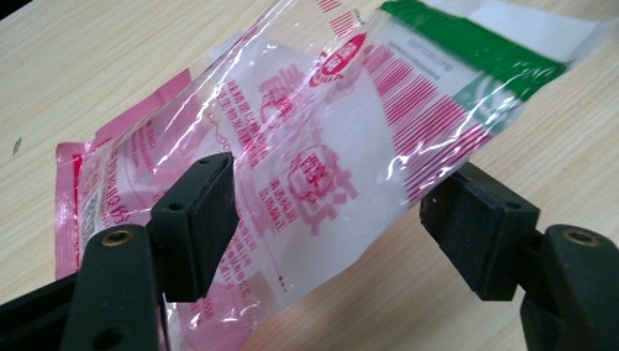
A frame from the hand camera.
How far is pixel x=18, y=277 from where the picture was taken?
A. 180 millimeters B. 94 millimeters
A

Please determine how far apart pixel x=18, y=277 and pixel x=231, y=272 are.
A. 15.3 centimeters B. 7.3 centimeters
A

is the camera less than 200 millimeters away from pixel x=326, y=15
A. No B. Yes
B

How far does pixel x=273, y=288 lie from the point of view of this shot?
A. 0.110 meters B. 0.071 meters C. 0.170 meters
A

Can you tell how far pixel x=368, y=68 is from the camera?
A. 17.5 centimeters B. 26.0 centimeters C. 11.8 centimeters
C

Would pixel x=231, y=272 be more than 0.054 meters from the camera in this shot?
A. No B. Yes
B

